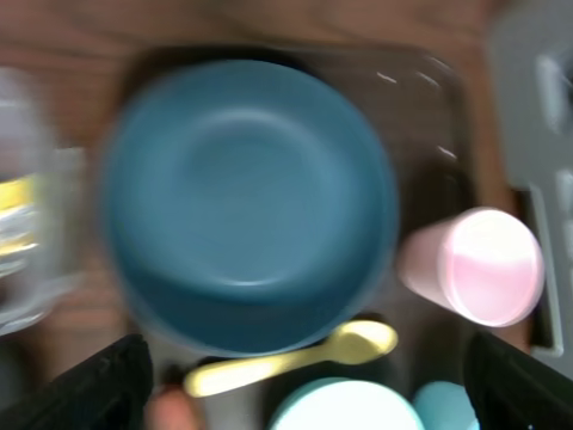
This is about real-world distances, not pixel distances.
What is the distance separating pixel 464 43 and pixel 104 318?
39.7cm

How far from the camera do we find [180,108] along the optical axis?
28.4 cm

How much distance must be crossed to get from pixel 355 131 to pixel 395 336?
6.84 inches

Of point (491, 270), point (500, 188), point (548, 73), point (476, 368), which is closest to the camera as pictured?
point (476, 368)

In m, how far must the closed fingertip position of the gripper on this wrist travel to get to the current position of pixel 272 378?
0.228

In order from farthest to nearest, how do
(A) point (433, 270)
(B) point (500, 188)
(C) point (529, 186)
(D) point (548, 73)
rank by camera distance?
(B) point (500, 188) > (C) point (529, 186) > (D) point (548, 73) > (A) point (433, 270)

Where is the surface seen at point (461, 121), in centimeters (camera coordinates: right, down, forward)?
(16.4, -8.8, 35.5)

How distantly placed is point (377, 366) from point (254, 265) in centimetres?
13.3

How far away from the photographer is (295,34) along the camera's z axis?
0.333m

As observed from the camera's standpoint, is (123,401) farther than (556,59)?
No

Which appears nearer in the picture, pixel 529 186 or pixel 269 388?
pixel 269 388

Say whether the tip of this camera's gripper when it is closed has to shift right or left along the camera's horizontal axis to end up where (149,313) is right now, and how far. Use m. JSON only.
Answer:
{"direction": "left", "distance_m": 0.089}

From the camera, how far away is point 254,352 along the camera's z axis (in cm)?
25.4

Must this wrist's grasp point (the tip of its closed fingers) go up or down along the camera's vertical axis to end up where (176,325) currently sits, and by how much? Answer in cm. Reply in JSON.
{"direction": "down", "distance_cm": 3.8}

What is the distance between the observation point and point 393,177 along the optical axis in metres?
0.338

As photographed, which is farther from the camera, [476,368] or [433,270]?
[433,270]

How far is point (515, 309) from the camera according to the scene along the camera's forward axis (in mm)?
258

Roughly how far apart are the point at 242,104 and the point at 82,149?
12.3 centimetres

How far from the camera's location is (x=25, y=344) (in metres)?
0.275

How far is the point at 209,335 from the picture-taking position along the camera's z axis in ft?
0.857

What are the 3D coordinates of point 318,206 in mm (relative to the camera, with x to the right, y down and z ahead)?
(26, -7, 319)

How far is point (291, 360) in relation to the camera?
29.8 centimetres

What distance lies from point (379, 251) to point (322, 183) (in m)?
0.076

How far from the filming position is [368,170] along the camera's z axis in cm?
29.2

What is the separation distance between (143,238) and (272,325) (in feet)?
0.370

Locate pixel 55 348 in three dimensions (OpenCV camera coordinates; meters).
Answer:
(-0.163, 0.094, 0.279)

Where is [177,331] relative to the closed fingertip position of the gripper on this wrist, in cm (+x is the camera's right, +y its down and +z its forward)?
(-7.3, 4.0, 15.5)
